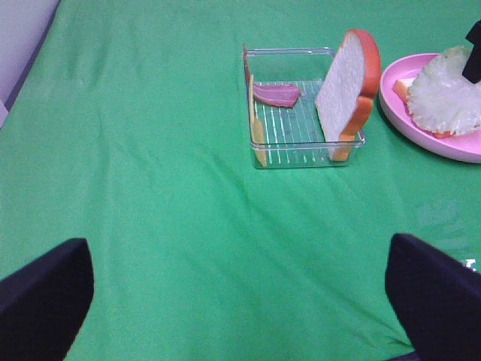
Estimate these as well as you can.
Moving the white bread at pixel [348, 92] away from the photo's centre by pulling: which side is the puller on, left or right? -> right
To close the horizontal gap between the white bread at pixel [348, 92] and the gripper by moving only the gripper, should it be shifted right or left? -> right
